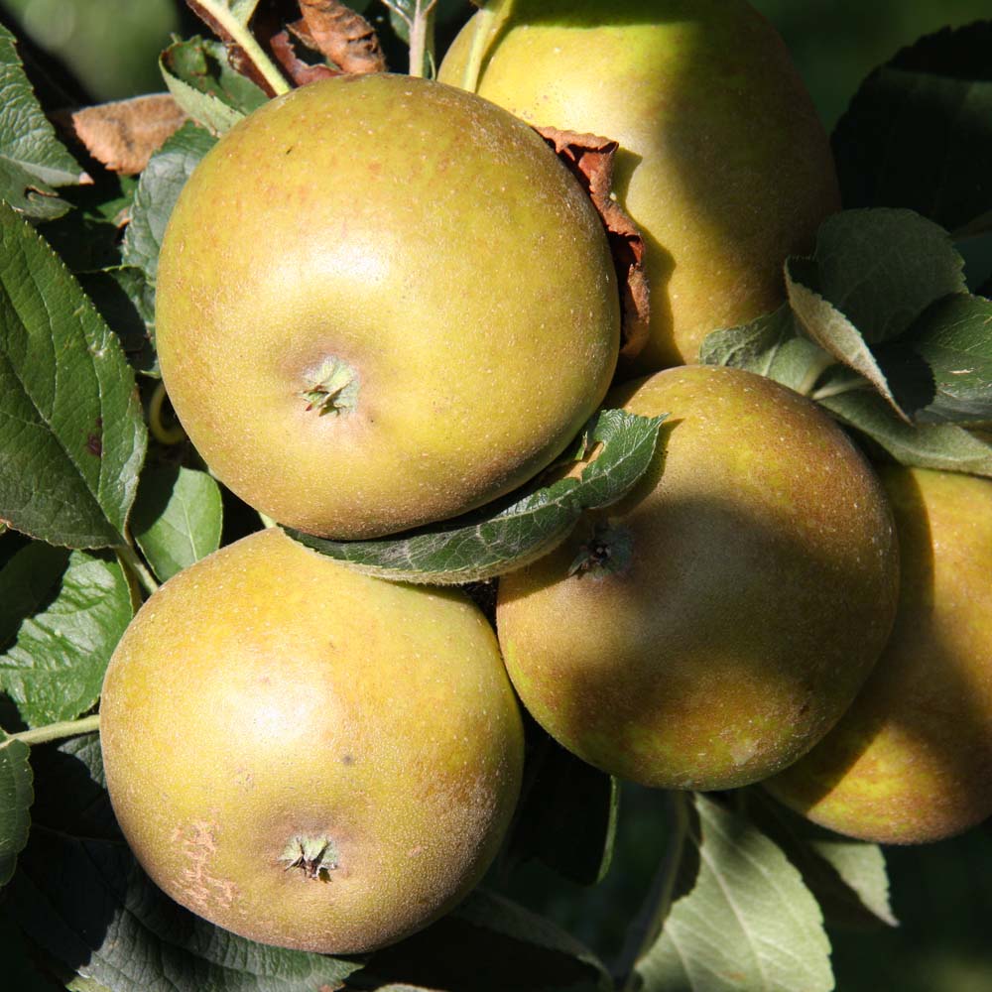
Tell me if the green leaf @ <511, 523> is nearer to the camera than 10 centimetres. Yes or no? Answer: No
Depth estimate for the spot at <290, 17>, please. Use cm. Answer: Approximately 31.2 centimetres.
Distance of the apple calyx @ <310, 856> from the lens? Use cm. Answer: I'd estimate 28.7 centimetres.
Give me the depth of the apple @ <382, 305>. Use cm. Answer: The depth is 26.1 centimetres.
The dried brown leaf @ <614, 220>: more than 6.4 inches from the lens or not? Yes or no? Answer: Yes
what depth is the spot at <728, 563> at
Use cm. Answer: It's 27.9 centimetres away.
